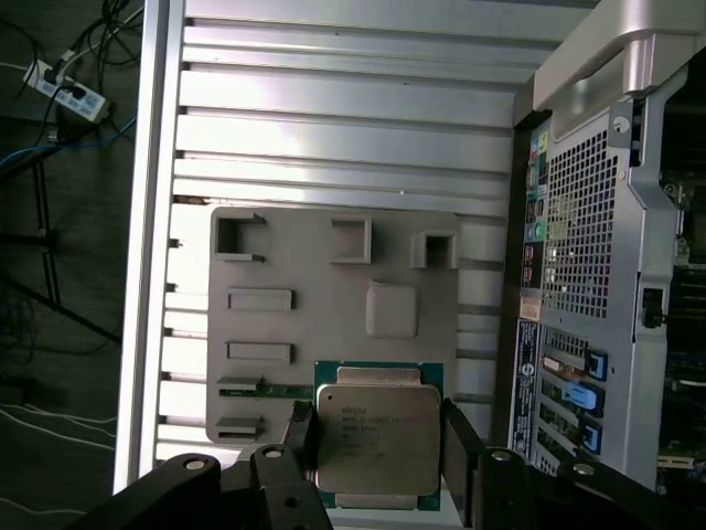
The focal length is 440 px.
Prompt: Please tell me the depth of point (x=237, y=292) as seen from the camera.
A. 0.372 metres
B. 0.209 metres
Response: A

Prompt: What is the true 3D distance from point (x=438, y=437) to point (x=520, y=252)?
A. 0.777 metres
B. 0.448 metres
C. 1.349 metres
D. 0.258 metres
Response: D

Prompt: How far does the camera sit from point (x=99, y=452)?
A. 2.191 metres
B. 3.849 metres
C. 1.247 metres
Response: C

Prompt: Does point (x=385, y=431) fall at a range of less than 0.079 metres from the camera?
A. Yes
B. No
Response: B

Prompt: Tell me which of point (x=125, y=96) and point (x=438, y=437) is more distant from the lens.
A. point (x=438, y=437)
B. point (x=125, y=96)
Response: B

